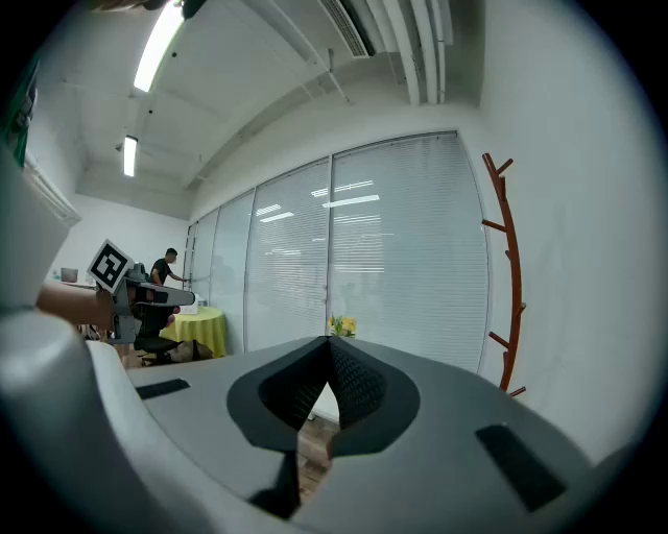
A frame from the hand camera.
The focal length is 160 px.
Operator: Distance of pixel (412, 126) from camera < 40 centimeters?
Robot: no
Operator: Which is the far one, pixel (352, 297) or pixel (432, 272)?
Robot: pixel (352, 297)
Operator: Is pixel (220, 131) less than 73 centimeters away from where the picture was taken?
Robot: no
Operator: What's the range from the camera to pixel (301, 304)?
Robot: 130 centimeters
